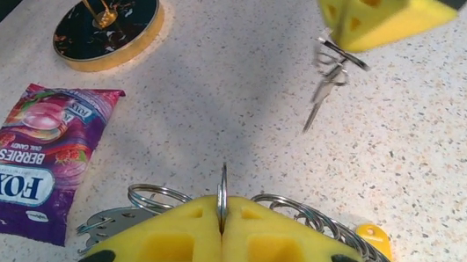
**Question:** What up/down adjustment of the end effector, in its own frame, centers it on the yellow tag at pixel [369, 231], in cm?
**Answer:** Down: 12.8cm.

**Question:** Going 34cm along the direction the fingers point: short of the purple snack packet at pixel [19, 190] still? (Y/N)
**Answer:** N.

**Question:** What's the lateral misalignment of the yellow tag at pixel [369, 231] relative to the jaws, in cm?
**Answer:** Right: 10.6cm.

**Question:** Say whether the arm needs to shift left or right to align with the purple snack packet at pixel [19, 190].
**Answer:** Left.

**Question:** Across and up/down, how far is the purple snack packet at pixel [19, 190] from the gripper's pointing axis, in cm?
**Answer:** Left: 19.0cm, down: 15.5cm.

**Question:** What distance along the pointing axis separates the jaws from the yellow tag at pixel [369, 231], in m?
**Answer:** About 0.106m.

